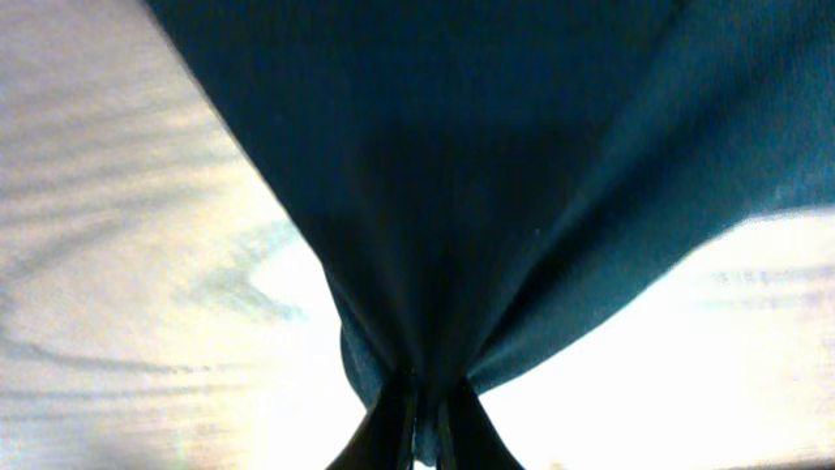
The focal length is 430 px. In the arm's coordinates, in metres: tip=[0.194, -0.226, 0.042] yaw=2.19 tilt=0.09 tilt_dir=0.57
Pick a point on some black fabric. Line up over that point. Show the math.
Black fabric: at (505, 148)
Spot straight below the gripper: (419, 252)
Offset right in the image ≈ 0.026 m
Offset up in the image ≈ 0.036 m
Image right, in the arm's axes = (cos(yaw), sin(yaw)) = (cos(2.19), sin(2.19)) = (-0.580, 0.814)
Image up, in the arm's axes = (-sin(yaw), cos(yaw)) = (-0.814, -0.580)
Move = offset right × image right + offset up × image up = 0.026 × (-0.580, 0.814) + 0.036 × (-0.814, -0.580) = (-0.044, 0.000) m
New position = tip + move = (0.194, -0.226) + (-0.044, 0.000) = (0.150, -0.226) m
Length of the move = √((-0.044)² + 0.000²) = 0.044 m
Lined up before moving (within 0.02 m)? 0.044 ≥ 0.02, so no
